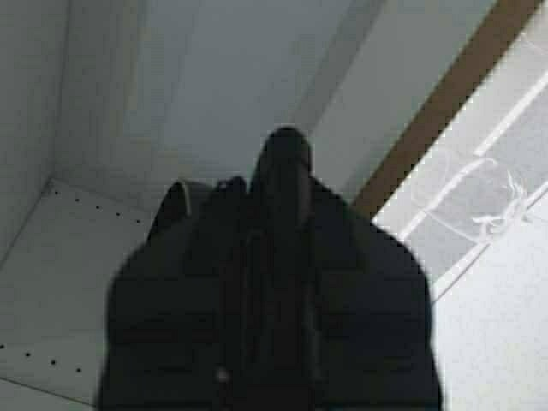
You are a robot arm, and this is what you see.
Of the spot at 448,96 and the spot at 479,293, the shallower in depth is the spot at 448,96.
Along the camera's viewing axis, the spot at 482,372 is 27.0 inches out.
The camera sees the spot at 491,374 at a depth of 26.2 inches.
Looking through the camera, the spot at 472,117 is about 25.9 inches away.
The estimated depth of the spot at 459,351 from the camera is 29.4 inches.
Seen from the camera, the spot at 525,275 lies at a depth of 26.5 inches.
